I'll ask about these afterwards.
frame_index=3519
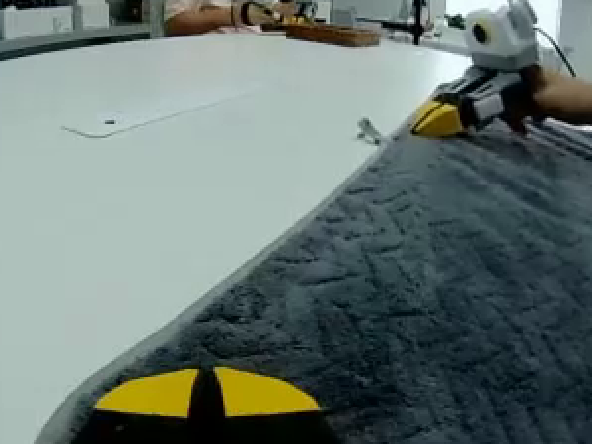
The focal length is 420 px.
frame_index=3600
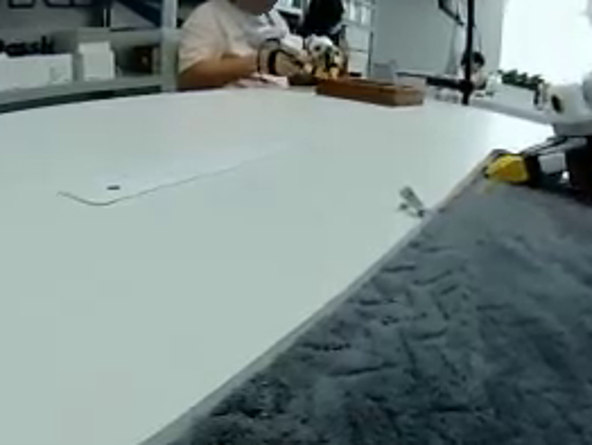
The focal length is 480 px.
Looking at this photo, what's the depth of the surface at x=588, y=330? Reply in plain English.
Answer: Around 211 millimetres.
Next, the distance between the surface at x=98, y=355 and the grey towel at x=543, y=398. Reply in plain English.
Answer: Roughly 174 millimetres in a straight line.
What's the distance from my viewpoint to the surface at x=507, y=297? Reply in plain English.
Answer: About 238 millimetres from the camera.
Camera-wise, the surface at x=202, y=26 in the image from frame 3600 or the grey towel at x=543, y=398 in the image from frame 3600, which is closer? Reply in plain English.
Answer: That would be the grey towel at x=543, y=398 in the image from frame 3600.
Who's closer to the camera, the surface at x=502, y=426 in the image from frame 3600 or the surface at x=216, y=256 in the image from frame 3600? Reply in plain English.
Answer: The closer one is the surface at x=502, y=426 in the image from frame 3600.
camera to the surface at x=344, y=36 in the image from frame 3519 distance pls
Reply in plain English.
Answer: The camera is 1263 millimetres from the surface at x=344, y=36 in the image from frame 3519.
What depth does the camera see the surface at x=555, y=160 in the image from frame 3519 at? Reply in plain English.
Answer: Maybe 390 millimetres.
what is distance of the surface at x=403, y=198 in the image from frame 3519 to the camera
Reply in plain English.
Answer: It's 258 millimetres away.
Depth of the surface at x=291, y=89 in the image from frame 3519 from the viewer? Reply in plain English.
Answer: Somewhere near 536 millimetres.
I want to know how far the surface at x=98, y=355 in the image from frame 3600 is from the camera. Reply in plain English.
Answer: Its depth is about 165 millimetres.
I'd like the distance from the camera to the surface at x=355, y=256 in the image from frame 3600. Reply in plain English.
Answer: It's roughly 282 millimetres from the lens.
